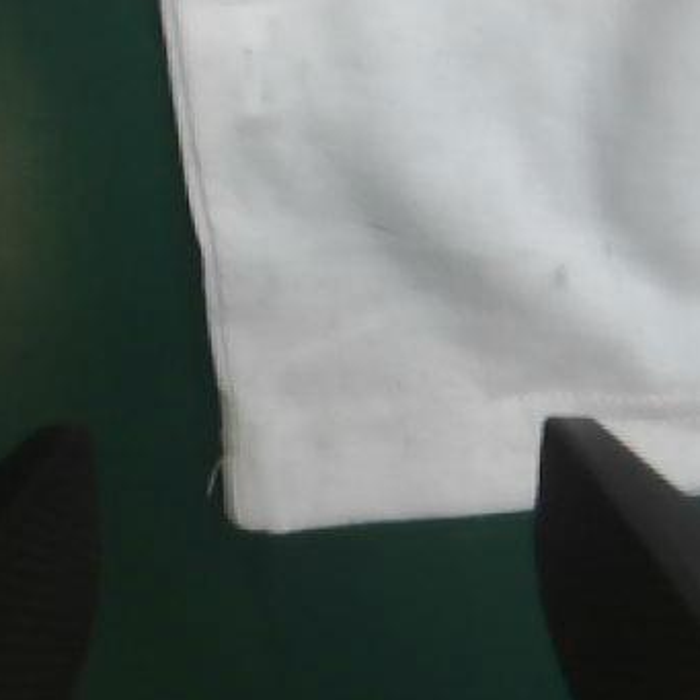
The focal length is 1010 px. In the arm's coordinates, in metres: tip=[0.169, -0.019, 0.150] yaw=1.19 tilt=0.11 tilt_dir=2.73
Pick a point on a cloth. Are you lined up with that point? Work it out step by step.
Cloth: pixel (575, 87)
Spot straight below the gripper: (314, 295)
Gap right in the picture: about 0.048 m
Gap up in the picture: about 0.038 m
Picture right, in the arm's axes = (cos(yaw), sin(yaw)) = (cos(1.19), sin(1.19)) = (0.372, 0.928)
Picture up, in the arm's axes = (-sin(yaw), cos(yaw)) = (-0.928, 0.372)
Move = gap right * picture right + gap up * picture up = 0.048 * (0.372, 0.928) + 0.038 * (-0.928, 0.372) = (-0.017, 0.059) m
New position = tip + move = (0.169, -0.019) + (-0.017, 0.059) = (0.152, 0.040) m
Length of the move = sqrt((-0.017)^2 + 0.059^2) = 0.061 m
Lined up (within 0.02 m)? 0.061 >= 0.02, so no
